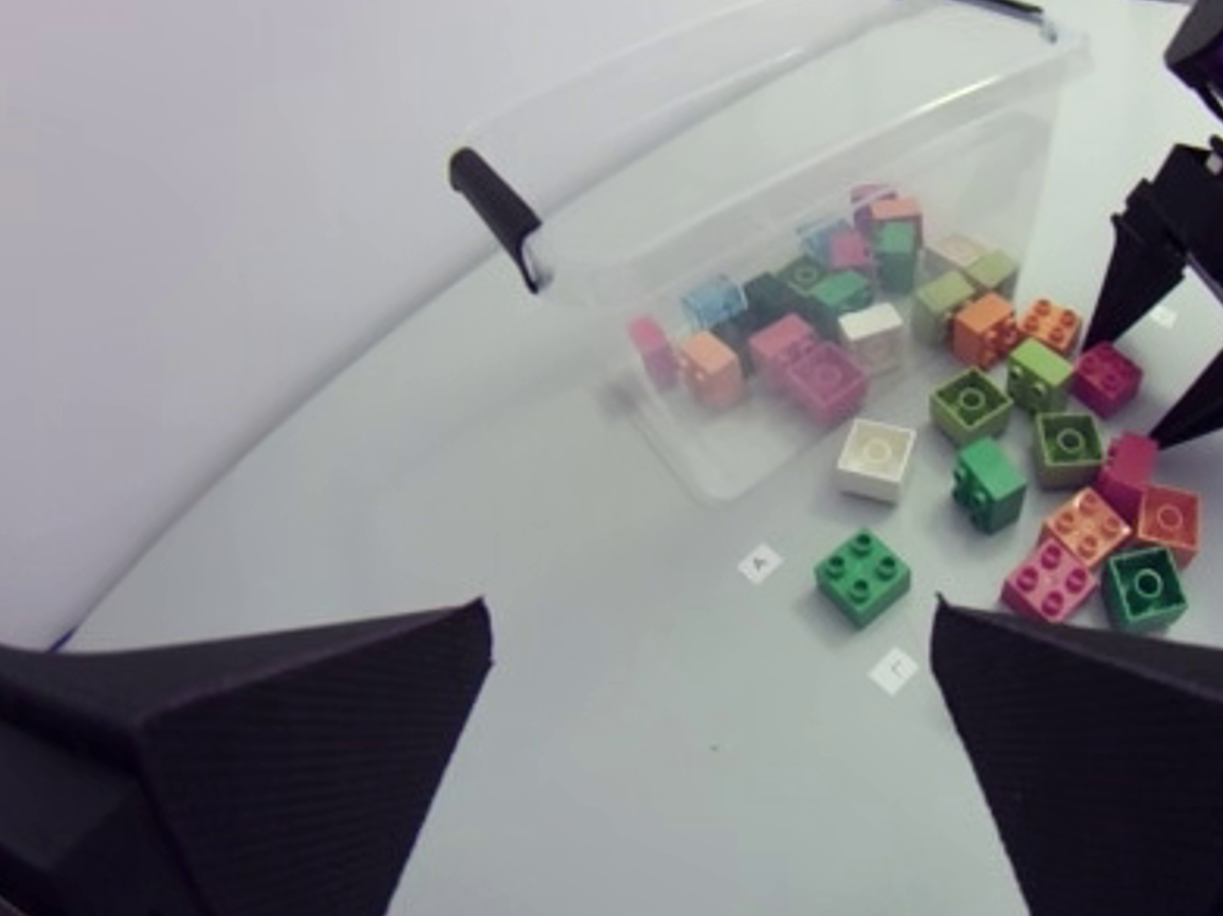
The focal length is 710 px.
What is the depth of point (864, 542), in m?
0.312
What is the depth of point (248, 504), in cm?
45.6
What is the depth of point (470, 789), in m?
0.296
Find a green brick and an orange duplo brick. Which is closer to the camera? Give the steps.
Green brick: pixel (858, 573), depth ≈ 30.4 cm
Orange duplo brick: pixel (983, 336), depth ≈ 36.2 cm
Compare the depths: 30.4 < 36.2
Closer: green brick
